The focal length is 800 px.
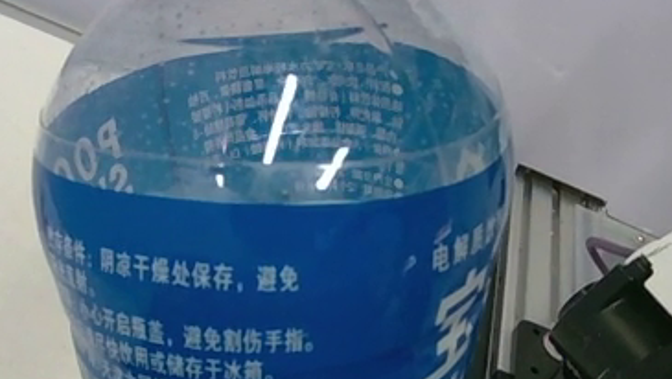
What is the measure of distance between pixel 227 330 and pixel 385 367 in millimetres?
17

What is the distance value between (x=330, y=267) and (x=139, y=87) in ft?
0.08

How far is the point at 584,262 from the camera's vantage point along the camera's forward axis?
2.307ft

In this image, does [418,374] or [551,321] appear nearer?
[418,374]

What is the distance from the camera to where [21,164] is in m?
0.57

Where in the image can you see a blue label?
(280, 346)

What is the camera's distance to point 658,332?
1.389 ft

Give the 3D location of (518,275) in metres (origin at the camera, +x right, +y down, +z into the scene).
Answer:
(0.151, 0.072, 0.660)

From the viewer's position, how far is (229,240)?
0.233 ft

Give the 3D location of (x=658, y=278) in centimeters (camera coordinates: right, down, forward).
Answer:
(17.5, 4.9, 43.0)

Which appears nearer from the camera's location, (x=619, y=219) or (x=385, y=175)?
(x=385, y=175)

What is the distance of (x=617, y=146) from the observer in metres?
0.73

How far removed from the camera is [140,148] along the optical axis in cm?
7.4

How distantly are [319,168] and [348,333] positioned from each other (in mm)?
16

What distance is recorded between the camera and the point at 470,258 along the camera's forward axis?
8.3cm

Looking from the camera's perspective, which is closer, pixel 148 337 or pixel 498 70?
pixel 148 337

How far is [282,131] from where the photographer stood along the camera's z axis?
7.4 centimetres
